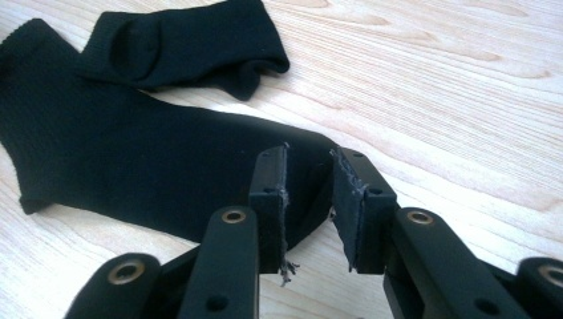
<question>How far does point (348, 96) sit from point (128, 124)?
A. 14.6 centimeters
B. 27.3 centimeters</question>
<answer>A.</answer>
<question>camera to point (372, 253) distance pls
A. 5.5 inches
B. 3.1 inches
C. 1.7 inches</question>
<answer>B.</answer>
